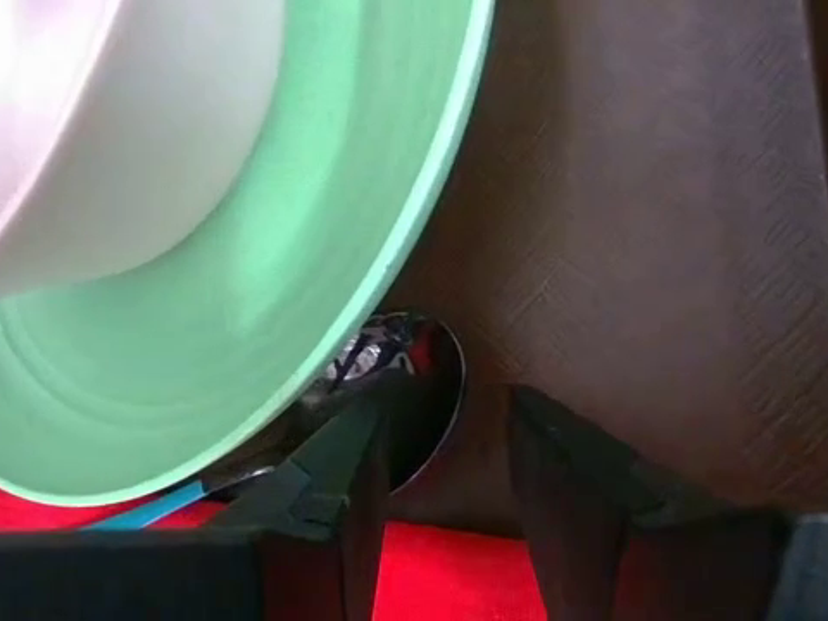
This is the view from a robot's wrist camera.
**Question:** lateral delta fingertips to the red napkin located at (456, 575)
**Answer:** right: 0.004 metres

